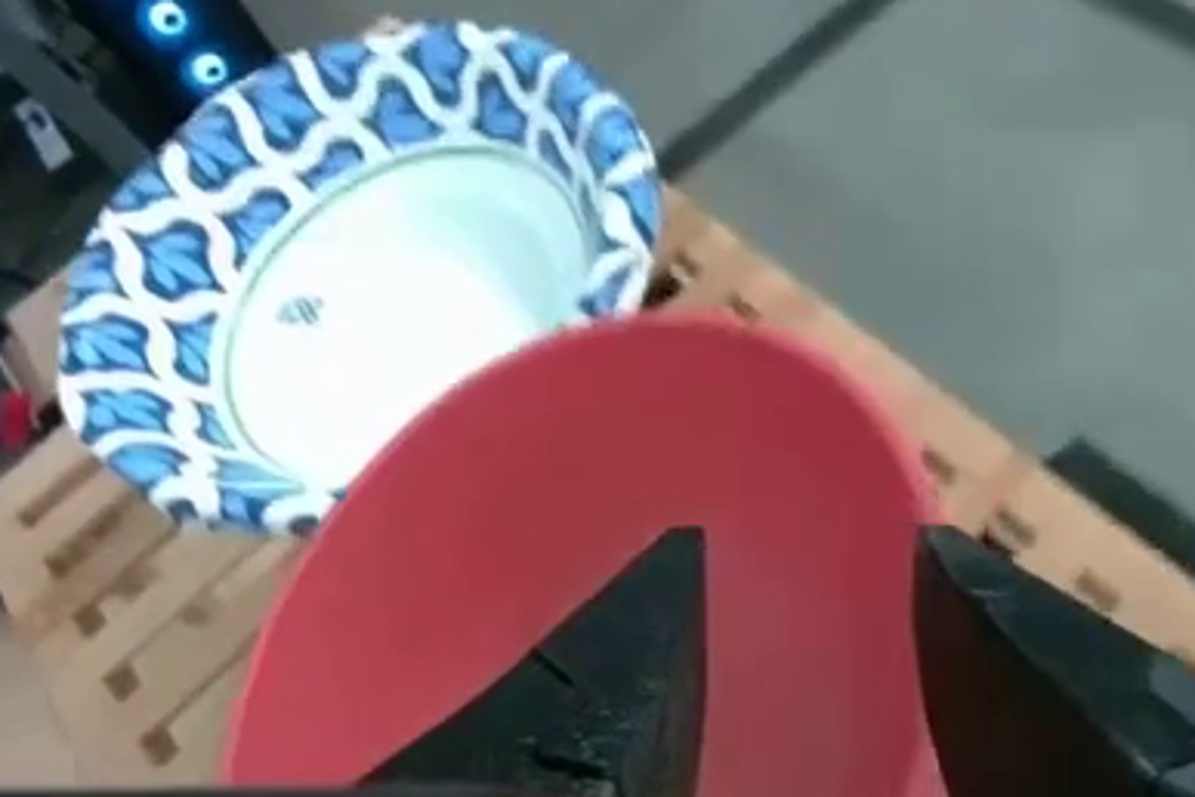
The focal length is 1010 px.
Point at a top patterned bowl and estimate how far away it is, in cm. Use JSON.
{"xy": [387, 214], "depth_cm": 34.1}
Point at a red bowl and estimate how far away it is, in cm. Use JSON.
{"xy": [656, 424], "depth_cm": 21.9}
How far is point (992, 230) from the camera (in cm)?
148.4
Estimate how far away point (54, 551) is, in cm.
33.4
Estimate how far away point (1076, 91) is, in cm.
157.0
